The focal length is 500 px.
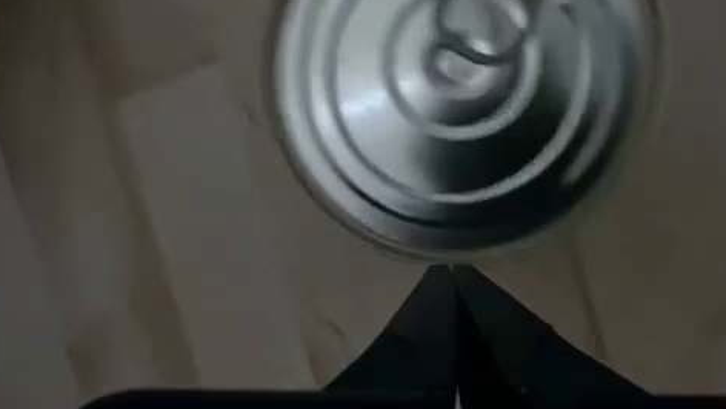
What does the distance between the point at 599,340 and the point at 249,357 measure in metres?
0.112

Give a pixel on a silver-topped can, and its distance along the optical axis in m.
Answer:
(463, 79), 0.144 m

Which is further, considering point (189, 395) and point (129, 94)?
point (129, 94)

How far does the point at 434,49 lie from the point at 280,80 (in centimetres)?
4.9

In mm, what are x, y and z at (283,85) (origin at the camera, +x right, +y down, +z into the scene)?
(-24, -37, 159)

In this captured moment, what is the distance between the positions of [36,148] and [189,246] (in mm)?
68

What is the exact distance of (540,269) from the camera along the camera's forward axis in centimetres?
14.5

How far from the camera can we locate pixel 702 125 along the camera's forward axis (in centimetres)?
12.9

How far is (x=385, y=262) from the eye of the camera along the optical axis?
0.157 meters

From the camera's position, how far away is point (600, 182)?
13.7 centimetres

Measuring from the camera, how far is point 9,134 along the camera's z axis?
189mm

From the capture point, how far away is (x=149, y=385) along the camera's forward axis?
185 millimetres

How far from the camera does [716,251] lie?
13.1 cm

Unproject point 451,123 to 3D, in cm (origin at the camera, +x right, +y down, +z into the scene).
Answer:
(2.6, -2.4, 14.7)

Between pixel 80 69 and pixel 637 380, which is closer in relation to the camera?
pixel 637 380

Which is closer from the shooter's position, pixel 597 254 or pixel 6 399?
pixel 597 254

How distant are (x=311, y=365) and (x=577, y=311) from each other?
0.086 meters

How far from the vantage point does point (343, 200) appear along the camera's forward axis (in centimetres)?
15.8
